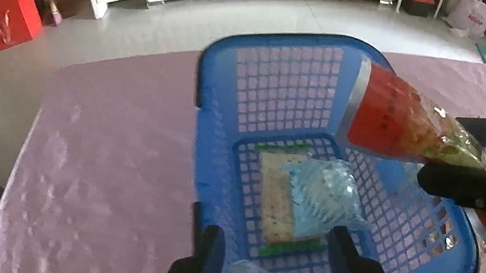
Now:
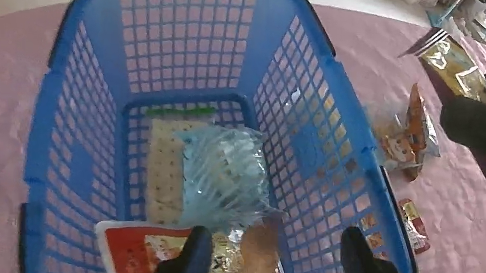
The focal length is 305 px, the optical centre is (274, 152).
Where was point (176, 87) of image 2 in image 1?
[277, 127]
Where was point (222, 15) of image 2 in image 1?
[316, 69]
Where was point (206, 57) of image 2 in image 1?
[302, 103]
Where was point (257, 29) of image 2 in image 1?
[343, 79]
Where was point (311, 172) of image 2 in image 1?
[396, 187]
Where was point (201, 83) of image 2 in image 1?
[298, 124]
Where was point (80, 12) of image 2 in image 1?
[209, 64]
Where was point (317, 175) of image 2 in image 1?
[399, 193]
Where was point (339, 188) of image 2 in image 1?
[419, 195]
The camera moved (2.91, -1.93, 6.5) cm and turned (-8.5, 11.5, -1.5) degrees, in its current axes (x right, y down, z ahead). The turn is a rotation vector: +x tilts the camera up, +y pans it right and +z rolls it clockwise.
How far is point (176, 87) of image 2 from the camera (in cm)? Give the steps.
In image 1: (277, 127)
Lens distortion: too large to triangulate
Estimated depth ≈ 28.3 cm
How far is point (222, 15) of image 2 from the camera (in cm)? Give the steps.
In image 1: (316, 69)
Lens distortion: too large to triangulate
Estimated depth ≈ 23.1 cm
